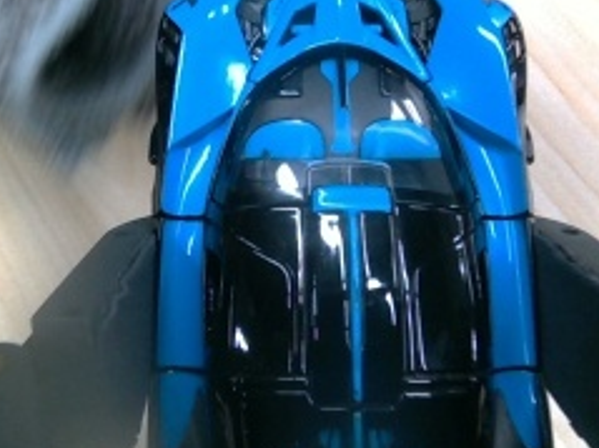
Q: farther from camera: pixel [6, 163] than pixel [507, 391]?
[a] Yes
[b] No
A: [a] Yes
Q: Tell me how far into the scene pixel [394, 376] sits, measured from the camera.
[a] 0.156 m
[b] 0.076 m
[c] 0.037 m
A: [b] 0.076 m
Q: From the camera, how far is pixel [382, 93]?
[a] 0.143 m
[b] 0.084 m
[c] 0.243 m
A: [b] 0.084 m
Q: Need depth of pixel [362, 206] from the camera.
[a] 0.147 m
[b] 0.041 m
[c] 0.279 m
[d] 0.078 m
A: [d] 0.078 m
